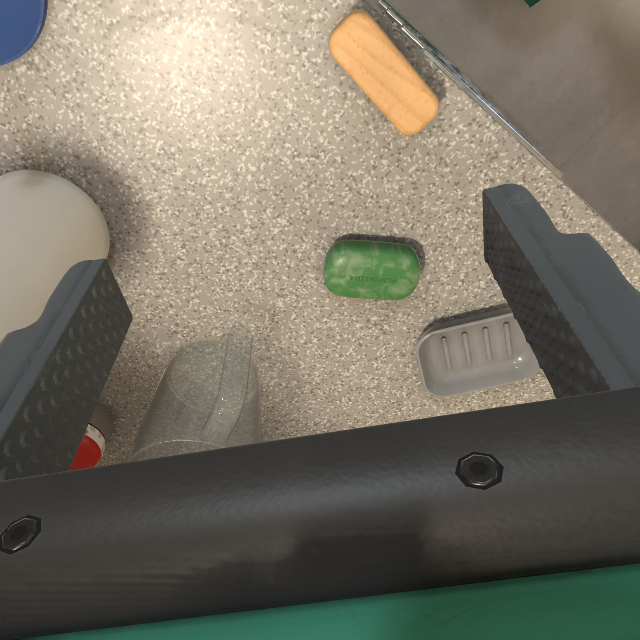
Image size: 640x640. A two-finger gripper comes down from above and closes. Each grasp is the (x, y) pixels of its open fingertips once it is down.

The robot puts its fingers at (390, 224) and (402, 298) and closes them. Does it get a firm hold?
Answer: Yes

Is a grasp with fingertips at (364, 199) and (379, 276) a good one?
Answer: No

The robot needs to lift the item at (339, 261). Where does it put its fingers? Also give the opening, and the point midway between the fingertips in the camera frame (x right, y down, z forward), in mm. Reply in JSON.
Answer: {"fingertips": [[364, 300], [375, 227]], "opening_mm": 77, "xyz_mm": [46, -50, 527]}

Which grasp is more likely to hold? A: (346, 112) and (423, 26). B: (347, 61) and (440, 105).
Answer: A

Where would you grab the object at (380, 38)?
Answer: [[353, 97], [411, 38]]

